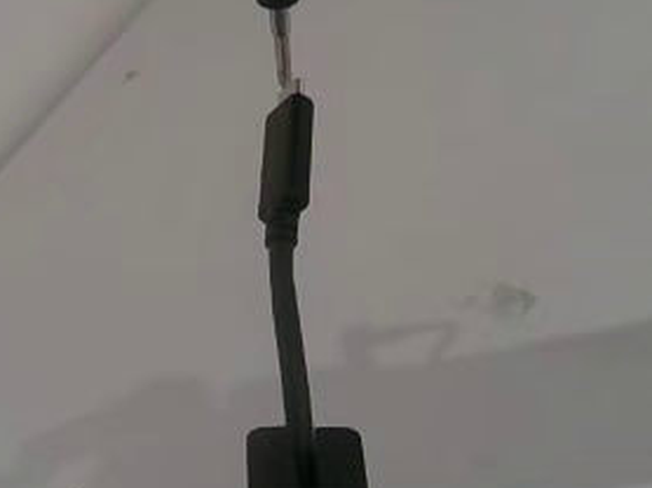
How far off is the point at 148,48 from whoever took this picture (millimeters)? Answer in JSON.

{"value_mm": 580}

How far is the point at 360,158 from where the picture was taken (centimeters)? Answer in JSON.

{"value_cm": 46.3}

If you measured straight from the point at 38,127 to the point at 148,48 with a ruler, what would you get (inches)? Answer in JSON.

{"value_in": 3.7}

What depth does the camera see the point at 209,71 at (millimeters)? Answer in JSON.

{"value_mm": 549}

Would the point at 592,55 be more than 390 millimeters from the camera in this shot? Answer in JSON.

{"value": true}

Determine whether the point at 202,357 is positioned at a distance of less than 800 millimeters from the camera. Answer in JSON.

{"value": true}

